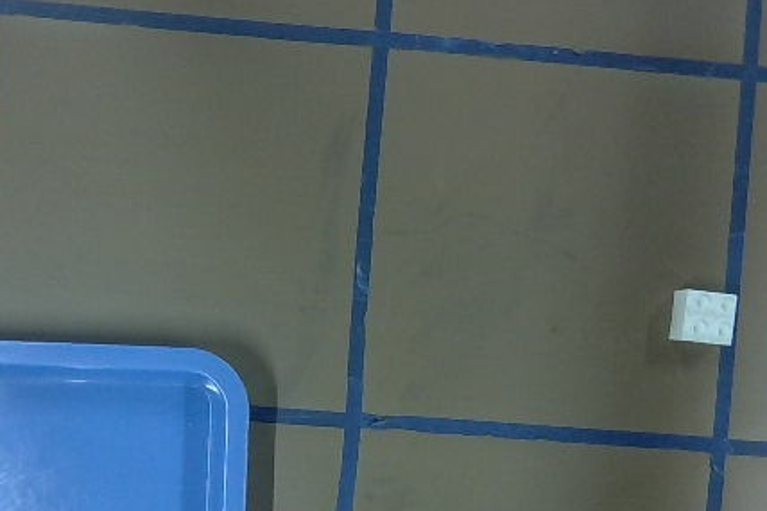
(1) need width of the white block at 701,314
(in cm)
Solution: about 3.7 cm
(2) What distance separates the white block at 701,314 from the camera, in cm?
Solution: about 52.3 cm
